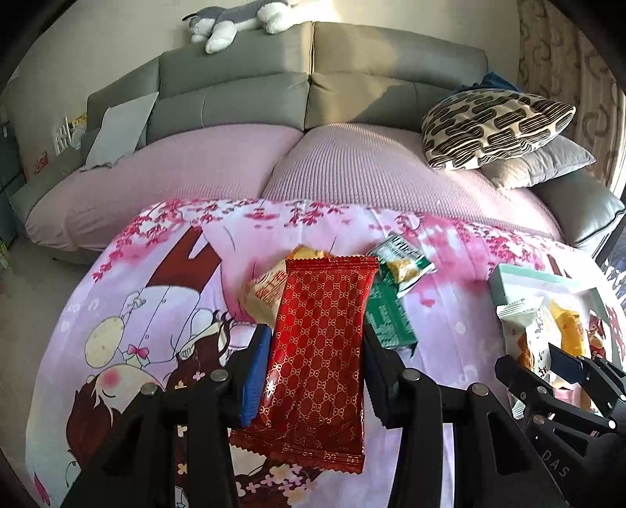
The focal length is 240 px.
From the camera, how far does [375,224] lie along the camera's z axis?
1.048ft

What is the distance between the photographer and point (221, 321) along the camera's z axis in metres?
0.215

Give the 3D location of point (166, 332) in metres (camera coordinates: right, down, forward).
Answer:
(-0.142, 0.062, 0.198)

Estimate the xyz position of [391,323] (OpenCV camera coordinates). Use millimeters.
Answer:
(66, 46, 190)

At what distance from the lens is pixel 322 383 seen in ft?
0.313

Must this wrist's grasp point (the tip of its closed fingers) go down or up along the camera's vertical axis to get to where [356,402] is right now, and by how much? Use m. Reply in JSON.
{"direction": "down", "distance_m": 0.020}

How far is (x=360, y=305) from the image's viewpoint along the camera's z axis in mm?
118

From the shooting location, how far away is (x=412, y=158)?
46.1 cm

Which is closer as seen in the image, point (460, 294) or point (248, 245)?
point (460, 294)

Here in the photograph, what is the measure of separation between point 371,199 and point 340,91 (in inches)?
23.75

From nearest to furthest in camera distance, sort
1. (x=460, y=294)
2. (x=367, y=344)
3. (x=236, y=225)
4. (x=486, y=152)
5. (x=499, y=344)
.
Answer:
(x=367, y=344), (x=499, y=344), (x=460, y=294), (x=236, y=225), (x=486, y=152)

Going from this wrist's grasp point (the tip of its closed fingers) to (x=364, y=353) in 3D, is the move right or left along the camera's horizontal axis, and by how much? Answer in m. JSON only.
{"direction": "right", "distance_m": 0.023}

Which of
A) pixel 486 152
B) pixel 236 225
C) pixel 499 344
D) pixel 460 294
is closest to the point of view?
pixel 499 344

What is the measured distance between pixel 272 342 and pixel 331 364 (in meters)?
0.031

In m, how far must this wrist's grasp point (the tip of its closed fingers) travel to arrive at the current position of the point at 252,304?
0.092

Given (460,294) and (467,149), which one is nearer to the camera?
(460,294)

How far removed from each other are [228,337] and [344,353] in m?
0.142

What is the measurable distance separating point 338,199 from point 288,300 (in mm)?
301

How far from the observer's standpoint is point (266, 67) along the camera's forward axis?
2.263ft

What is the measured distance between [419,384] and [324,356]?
1.81 inches

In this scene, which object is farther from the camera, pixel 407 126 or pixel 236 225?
pixel 407 126

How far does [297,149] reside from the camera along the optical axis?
0.572 m

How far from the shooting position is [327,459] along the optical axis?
7.2cm

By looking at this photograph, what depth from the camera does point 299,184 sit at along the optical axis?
1.387ft

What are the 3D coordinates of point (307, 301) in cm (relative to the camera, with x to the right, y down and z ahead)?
(-0.2, 1.6, 12.3)

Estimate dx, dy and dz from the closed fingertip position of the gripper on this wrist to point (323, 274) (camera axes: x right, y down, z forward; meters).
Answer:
(0.006, -0.032, 0.001)

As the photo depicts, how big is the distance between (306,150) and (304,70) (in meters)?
0.529
